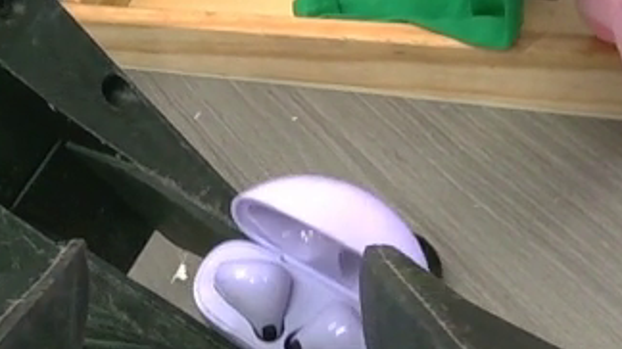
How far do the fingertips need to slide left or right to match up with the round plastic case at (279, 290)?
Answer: 1.2cm right
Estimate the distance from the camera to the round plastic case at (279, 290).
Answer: 16.1cm
